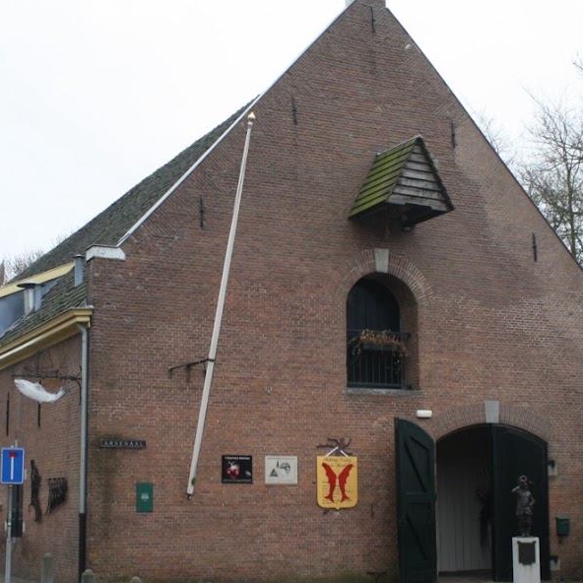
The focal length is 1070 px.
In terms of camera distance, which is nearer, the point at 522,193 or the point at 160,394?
the point at 160,394

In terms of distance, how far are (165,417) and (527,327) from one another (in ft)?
26.2

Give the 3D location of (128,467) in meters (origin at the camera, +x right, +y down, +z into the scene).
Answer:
(-2.77, 2.99, 18.17)

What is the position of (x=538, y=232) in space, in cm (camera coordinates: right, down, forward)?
(520, -123, 2262)

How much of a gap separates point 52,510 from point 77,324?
12.3 feet

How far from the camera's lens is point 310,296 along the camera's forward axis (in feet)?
66.0

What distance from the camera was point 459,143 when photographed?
22.4 meters

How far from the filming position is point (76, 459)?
18584 millimetres

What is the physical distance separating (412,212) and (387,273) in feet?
4.16

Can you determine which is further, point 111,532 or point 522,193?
point 522,193

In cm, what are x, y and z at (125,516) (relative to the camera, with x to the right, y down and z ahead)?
(-280, 379, 1800)

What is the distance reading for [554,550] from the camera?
21311 mm

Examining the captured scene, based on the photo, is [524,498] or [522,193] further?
[522,193]

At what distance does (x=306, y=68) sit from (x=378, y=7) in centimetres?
244

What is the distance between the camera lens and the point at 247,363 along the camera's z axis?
19.4 meters

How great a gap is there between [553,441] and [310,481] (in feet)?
18.0

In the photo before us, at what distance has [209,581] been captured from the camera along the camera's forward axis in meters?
18.5

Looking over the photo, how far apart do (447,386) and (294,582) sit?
4.88 metres

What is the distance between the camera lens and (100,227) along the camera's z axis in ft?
86.7

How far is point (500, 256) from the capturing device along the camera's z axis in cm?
2211

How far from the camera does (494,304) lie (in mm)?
21790
